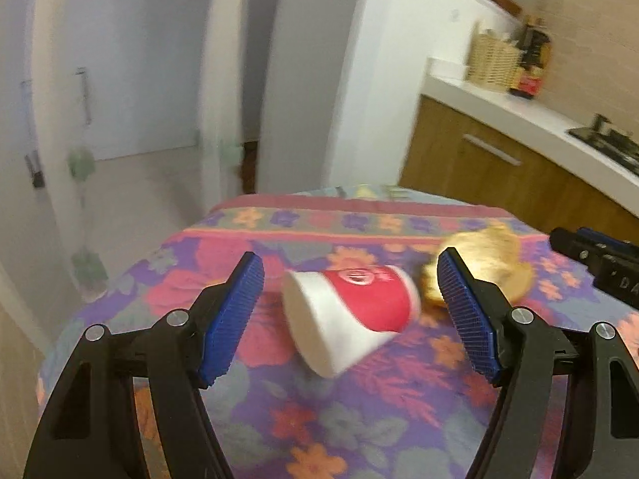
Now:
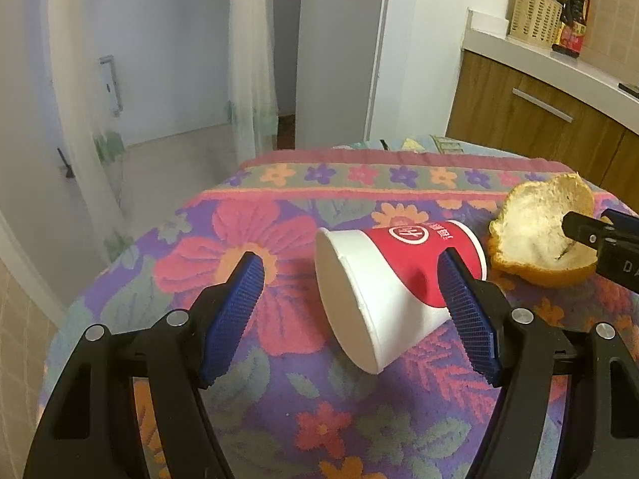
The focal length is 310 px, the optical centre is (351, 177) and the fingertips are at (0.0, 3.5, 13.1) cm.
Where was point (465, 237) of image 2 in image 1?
[401, 280]
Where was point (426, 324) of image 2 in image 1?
[372, 345]
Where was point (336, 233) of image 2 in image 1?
[298, 273]
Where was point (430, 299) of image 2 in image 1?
[372, 326]
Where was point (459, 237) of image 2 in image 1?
[397, 280]
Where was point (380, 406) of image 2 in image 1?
[336, 405]
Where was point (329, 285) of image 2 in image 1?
[295, 312]
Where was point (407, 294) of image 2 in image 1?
[356, 323]
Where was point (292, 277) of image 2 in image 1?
[263, 306]
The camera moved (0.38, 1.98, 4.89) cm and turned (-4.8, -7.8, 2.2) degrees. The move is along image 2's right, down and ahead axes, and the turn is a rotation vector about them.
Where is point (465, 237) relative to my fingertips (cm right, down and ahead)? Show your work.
Match in image 1: (401, 280)
Lens distortion: too large to triangulate
Depth by eye ~ 15.1 cm
Right of the camera ~ 5.9 cm
Down from the camera ~ 3.1 cm
From the fingertips = (right, down, depth) - fingertips = (5.9, 3.1, 15.1) - (0.0, 3.5, 13.1) = (5.9, -0.4, 2.0) cm
Would the fingertips close on that exact spot? no
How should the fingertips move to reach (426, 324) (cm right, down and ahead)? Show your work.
Match in image 1: (372, 345)
Lens distortion: too large to triangulate
Depth by eye ~ 12.8 cm
Right of the camera ~ 3.5 cm
Down from the camera ~ 6.7 cm
From the fingertips = (right, down, depth) - fingertips = (3.5, 6.7, 12.8) - (0.0, 3.5, 13.1) = (3.5, 3.2, -0.3) cm
Would the fingertips close on that exact spot? no
